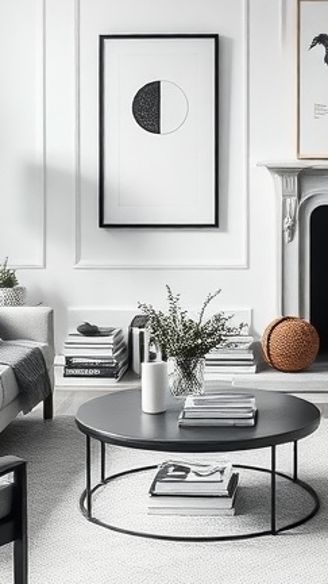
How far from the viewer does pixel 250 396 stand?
4.16m

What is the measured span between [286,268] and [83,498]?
2.44 meters

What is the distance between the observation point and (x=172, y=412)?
13.6 ft

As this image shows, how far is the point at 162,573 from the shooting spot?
363 centimetres

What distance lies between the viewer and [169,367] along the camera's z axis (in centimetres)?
428

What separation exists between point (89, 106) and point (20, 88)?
1.37ft

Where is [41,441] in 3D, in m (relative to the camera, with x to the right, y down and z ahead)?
(-0.55, 0.66, 5.13)

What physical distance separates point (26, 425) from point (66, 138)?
186 cm

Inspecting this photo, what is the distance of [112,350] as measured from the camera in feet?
20.5

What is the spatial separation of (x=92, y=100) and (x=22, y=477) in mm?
3697

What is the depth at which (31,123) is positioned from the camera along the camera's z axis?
6495 mm

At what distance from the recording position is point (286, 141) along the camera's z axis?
21.0ft

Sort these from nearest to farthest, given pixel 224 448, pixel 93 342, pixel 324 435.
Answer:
pixel 224 448 → pixel 324 435 → pixel 93 342

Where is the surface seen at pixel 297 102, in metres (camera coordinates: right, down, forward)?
(0.76, -1.08, 6.30)

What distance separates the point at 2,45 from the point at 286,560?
3800 millimetres

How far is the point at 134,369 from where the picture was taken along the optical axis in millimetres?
6530

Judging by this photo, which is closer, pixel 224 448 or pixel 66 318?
pixel 224 448

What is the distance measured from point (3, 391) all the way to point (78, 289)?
6.14 feet

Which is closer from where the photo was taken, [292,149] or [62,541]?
[62,541]

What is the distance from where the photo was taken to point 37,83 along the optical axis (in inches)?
254

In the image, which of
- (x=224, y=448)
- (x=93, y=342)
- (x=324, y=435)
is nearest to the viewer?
(x=224, y=448)

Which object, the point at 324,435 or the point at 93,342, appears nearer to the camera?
the point at 324,435

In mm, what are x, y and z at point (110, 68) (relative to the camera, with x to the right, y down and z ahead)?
(-312, -1284, 6379)
